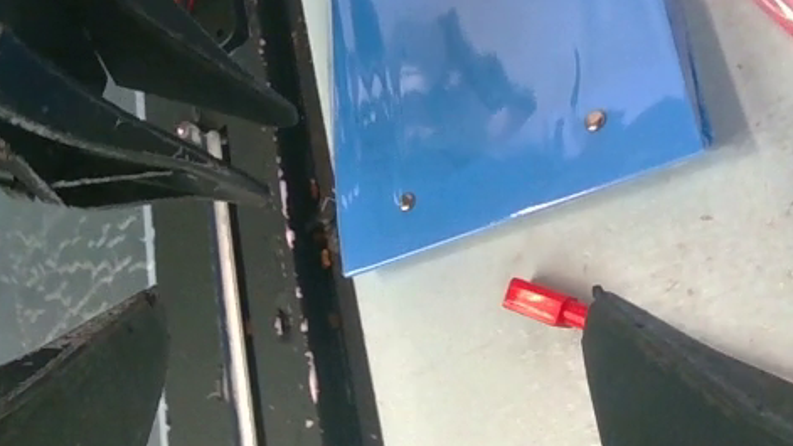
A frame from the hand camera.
Q1. Which image half, right or left, should the arm drop a lid in so it shares a side with the blue folder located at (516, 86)?
A1. right

Q2. Is the blue folder lost if only the right half of the frame is kept?
A2. no

